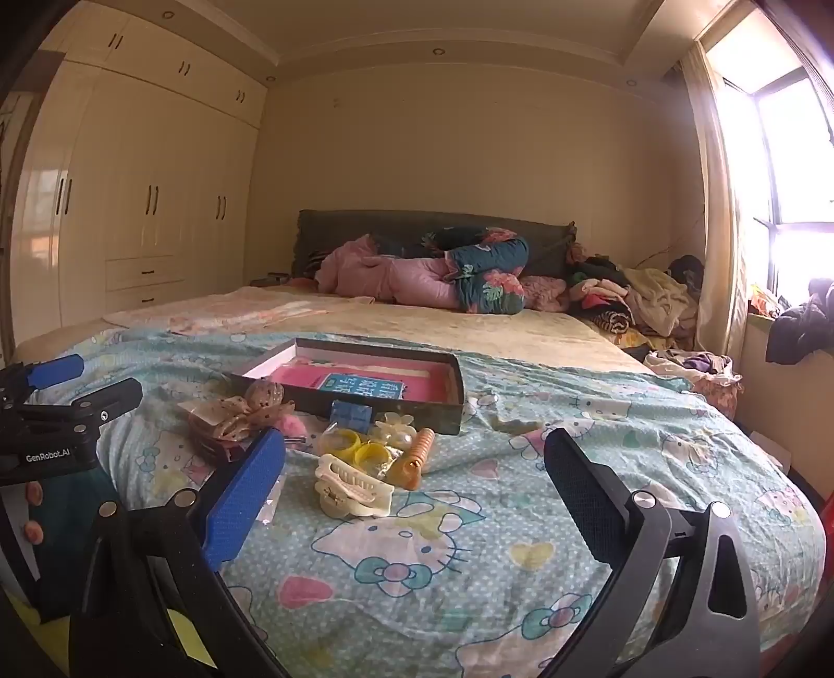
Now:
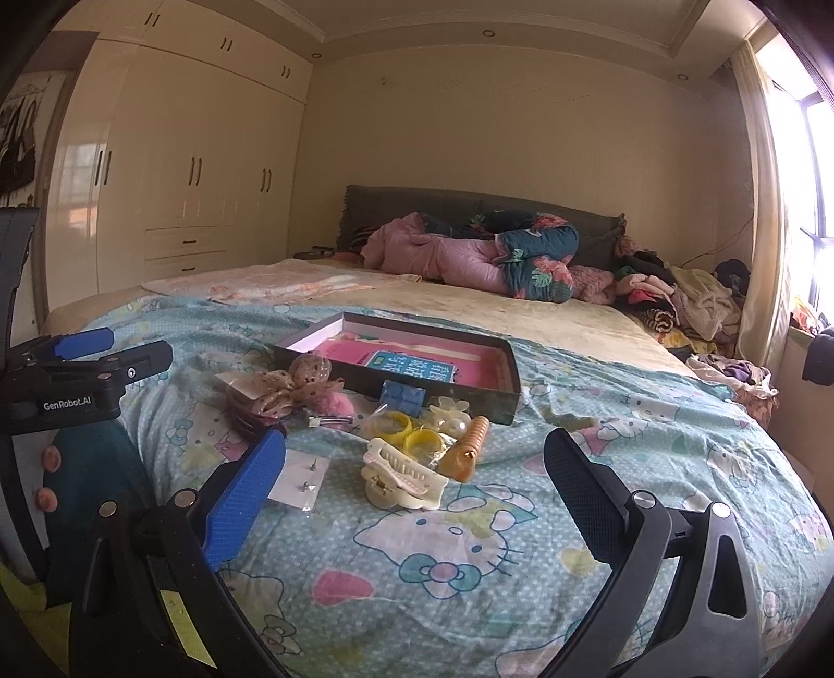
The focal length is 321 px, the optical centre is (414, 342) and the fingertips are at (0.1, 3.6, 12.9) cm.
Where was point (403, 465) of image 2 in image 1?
[352, 477]
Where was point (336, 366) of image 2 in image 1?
[288, 390]
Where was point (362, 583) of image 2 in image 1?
[322, 587]
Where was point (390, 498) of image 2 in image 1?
[342, 508]
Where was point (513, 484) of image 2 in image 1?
[460, 488]
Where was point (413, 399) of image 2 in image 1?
[361, 417]
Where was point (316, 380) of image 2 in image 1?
[270, 404]
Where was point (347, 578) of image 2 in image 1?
[308, 583]
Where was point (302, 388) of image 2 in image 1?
[257, 412]
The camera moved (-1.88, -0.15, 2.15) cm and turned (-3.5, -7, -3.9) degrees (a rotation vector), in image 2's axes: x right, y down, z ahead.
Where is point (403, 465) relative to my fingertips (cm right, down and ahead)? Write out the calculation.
In image 1: (352, 477)
Lens distortion: too large to triangulate
Estimated depth ≈ 23.3 cm
Right of the camera ≈ -0.8 cm
Down from the camera ≈ 9.5 cm
From the fingertips = (right, down, depth) - fingertips = (-0.8, 9.5, 23.3) - (0.1, 3.6, 12.9) = (-0.9, 5.9, 10.4) cm
Between the fingers? no
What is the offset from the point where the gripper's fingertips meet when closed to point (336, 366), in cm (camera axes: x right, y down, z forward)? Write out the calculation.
In image 1: (288, 390)
Lens distortion: small
Corrected for the turn = (288, 390) rotated by (3.5, 7, 3.9) degrees = (330, 362)
Disparity in x = 330 - 336 = -6 px, too small to triangulate
Estimated depth ≈ 35.7 cm
Right of the camera ≈ -8.8 cm
Down from the camera ≈ 2.8 cm
From the fingertips = (right, down, depth) - fingertips = (-8.8, 2.8, 35.7) - (0.1, 3.6, 12.9) = (-8.9, -0.8, 22.8) cm
Between the fingers? no
